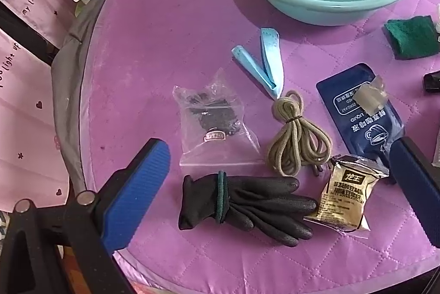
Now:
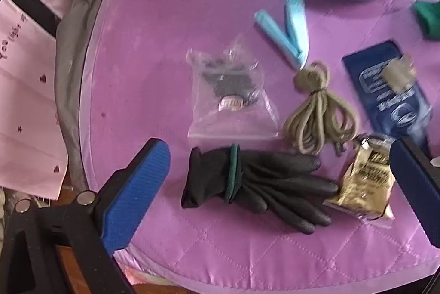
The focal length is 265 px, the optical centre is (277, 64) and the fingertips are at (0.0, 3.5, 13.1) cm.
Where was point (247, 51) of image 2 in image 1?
[227, 85]
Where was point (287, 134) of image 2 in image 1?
[267, 160]
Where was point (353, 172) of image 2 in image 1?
[329, 191]
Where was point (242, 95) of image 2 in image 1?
[225, 127]
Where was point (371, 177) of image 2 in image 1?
[346, 195]
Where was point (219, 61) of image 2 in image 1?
[203, 96]
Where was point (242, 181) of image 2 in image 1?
[229, 204]
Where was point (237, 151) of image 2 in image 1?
[224, 178]
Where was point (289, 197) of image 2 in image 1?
[273, 216]
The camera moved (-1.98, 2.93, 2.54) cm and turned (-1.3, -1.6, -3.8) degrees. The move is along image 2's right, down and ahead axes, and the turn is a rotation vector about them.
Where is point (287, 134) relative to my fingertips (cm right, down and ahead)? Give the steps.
In image 1: (267, 160)
Lens distortion: small
Corrected for the turn = (267, 160) rotated by (1.3, 1.6, 3.8) degrees = (268, 153)
Shift in x = 268 - 287 = -19 px
Pixels from centre = 268 - 277 = -9 px
Depth = (focal length × move right - pixels from centre × move ahead) / shift = (265 × (-1.98) - (-9) × 2.54) / (-19) = (-524.7 - (-22.86)) / (-19) = -501.84 / (-19) = 26.4 cm
Right of the camera = (x - centre x) × depth / focal length = (287 - 277) × 26.4 / 265 = 1.0 cm
Down from the camera = (y - centre y) × depth / focal length = (134 - 64) × 26.4 / 265 = 7.0 cm
From the fingertips = (right, down, depth) - fingertips = (1.0, 7.0, 26.4) - (0.0, 3.5, 13.1) = (1.0, 3.5, 13.3) cm
If I closed now, would that point be between the fingertips? no
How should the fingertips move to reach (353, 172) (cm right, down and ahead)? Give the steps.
In image 1: (329, 191)
Lens distortion: too large to triangulate
Depth by eye ≈ 23.5 cm
Right of the camera ≈ 7.4 cm
Down from the camera ≈ 10.5 cm
From the fingertips = (right, down, depth) - fingertips = (7.4, 10.5, 23.5) - (0.0, 3.5, 13.1) = (7.4, 7.0, 10.4) cm
If I closed now, would that point be between the fingertips? no
